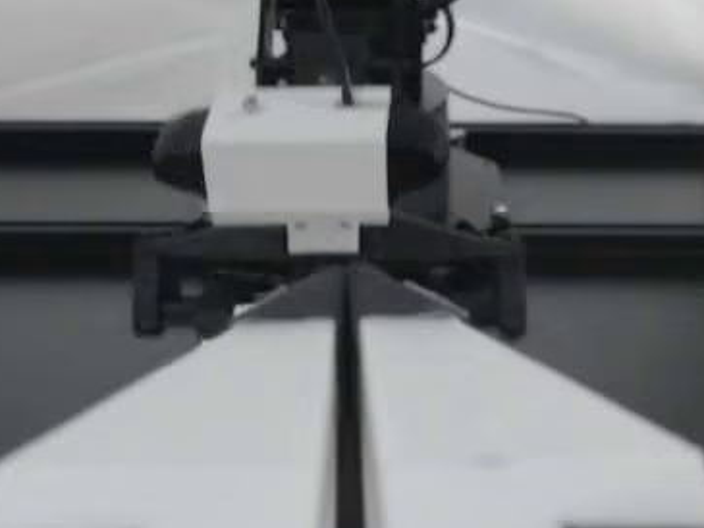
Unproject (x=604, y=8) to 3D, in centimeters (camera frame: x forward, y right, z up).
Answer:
(89.1, 18.4, 18.6)

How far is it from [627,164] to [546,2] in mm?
134

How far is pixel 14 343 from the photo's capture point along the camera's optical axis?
67.9 centimetres

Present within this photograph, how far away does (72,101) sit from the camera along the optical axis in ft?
3.040

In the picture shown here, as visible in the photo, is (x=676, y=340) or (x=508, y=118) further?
(x=508, y=118)

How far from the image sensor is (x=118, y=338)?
2.244 feet

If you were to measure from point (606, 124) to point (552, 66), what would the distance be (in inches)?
2.44

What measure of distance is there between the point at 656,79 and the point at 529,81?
0.310 feet

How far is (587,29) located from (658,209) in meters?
0.166

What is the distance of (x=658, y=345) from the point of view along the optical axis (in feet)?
2.195

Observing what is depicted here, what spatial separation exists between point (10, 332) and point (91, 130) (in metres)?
0.241

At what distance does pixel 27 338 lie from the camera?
685 millimetres

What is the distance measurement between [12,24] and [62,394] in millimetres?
368

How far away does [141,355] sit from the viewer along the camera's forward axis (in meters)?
0.668

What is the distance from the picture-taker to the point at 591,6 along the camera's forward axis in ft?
2.921

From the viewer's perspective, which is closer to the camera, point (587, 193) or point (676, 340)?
point (676, 340)

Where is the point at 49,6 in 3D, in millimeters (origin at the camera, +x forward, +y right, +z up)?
(891, -220, 187)

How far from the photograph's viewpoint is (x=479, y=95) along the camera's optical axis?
0.928 metres

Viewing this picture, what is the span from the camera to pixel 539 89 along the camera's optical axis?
0.923 m

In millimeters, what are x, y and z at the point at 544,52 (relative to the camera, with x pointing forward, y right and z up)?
(909, 143, 157)
